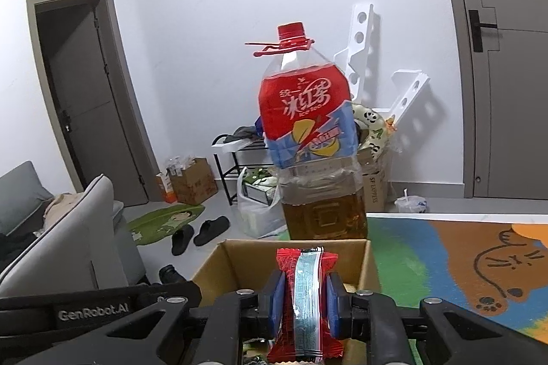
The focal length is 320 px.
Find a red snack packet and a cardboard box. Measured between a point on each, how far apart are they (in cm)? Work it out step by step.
Red snack packet: at (282, 351), depth ≈ 11.2 cm
Cardboard box: at (197, 183), depth ≈ 241.5 cm
Offset across the image ≈ 85.8 cm
Depth offset = 241.5 - 11.2 = 230.3 cm
Distance = sqrt(offset across the image^2 + depth offset^2) = sqrt(85.8^2 + 230.3^2) = 245.8 cm
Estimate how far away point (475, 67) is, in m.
1.404
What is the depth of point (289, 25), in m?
0.320
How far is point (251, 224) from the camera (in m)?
1.816
